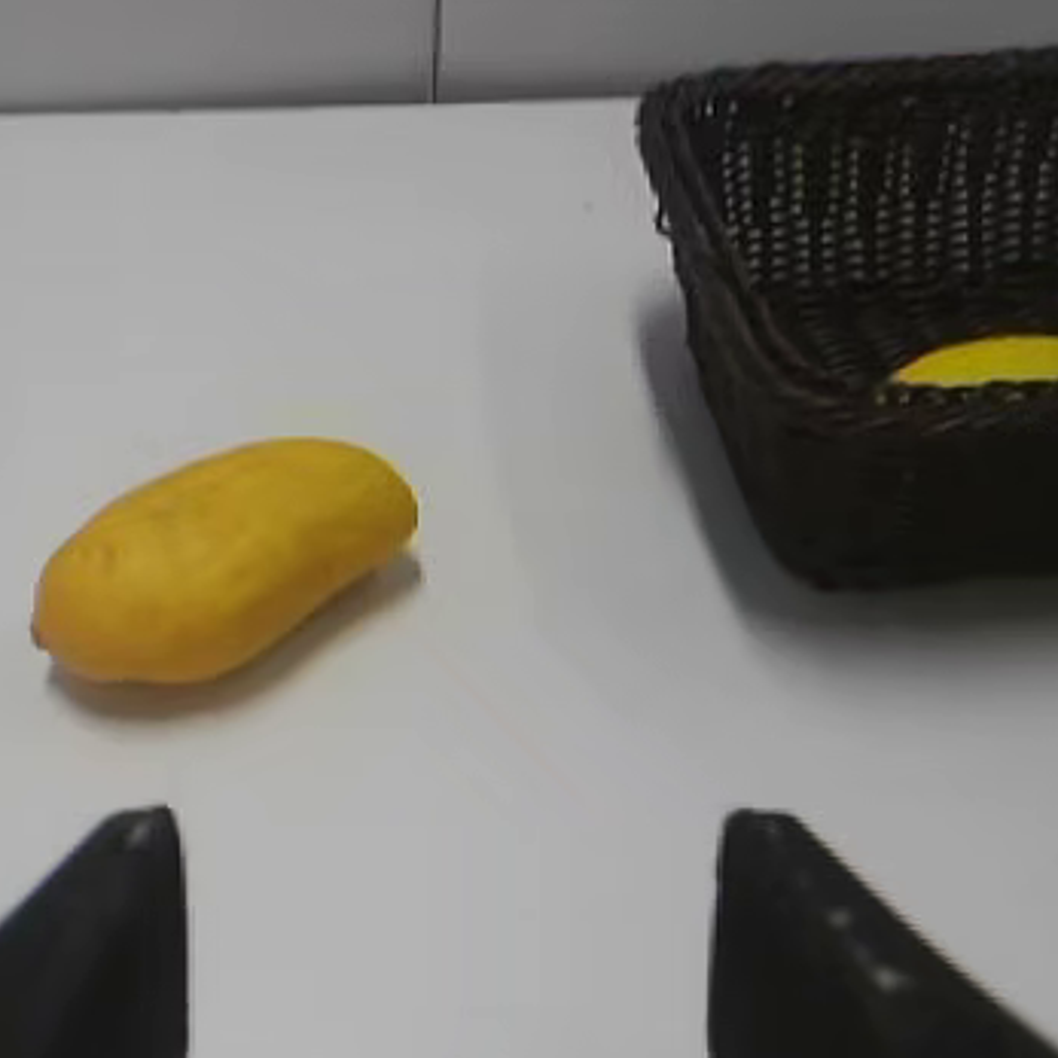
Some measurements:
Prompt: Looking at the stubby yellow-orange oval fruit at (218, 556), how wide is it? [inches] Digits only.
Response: 2.2

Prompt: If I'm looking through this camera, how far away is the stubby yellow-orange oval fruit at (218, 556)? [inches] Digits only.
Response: 16.2

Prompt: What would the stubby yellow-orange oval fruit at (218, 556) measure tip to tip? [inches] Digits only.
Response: 4.6

